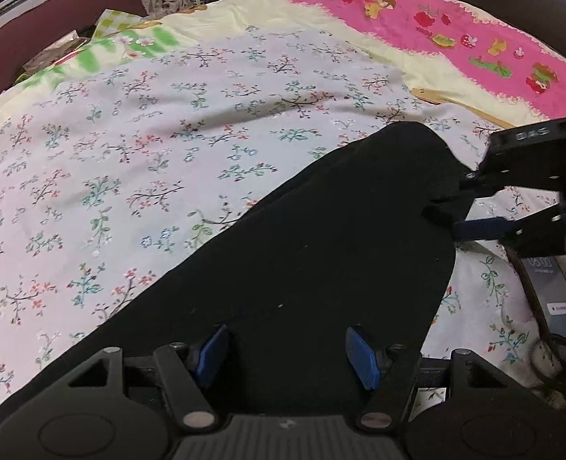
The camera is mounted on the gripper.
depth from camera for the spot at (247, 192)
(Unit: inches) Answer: 9.5
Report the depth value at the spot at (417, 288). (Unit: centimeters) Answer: 18.5
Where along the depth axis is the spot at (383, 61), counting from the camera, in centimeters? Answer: 43.6
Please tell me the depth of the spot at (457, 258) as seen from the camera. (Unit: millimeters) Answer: 207
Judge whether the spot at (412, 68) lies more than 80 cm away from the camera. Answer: no
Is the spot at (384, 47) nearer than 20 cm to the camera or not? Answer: no
